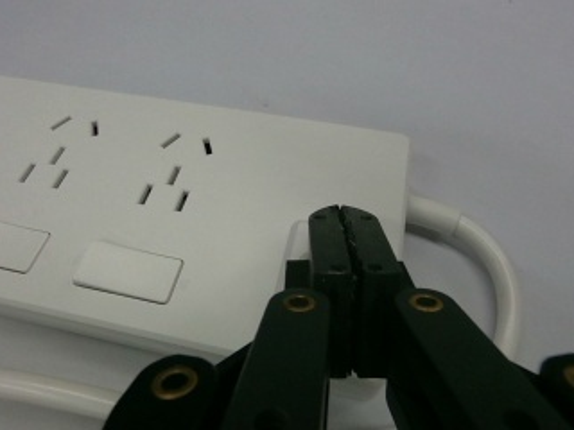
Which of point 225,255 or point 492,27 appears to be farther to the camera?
point 492,27

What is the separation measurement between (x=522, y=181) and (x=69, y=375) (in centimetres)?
17.7

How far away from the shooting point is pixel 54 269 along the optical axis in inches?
4.60

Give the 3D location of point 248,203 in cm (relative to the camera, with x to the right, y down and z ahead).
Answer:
(-1.2, -0.4, 12.4)

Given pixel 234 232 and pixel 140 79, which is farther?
pixel 140 79

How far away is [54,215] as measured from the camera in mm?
127

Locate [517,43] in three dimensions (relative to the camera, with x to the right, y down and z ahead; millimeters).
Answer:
(119, -89, 194)

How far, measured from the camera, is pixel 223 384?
6.1 cm

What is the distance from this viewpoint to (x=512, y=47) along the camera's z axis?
7.59 inches

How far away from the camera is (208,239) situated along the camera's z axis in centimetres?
11.8

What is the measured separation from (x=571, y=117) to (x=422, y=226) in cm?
9.7

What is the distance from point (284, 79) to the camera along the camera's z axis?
18.9 centimetres

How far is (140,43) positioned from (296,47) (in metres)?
0.083

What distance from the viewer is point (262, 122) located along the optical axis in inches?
5.57

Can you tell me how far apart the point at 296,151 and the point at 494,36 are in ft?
0.468

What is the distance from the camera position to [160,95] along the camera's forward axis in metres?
0.188

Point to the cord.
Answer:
(492,255)
